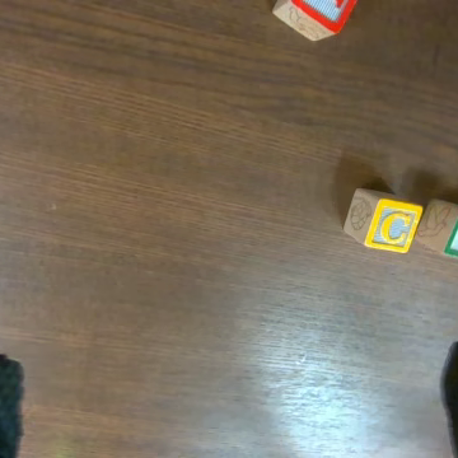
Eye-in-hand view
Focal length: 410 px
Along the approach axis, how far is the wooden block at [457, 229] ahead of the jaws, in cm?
approx. 15.3cm
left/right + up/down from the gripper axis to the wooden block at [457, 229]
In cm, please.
14.5cm to the right, 3.7cm down
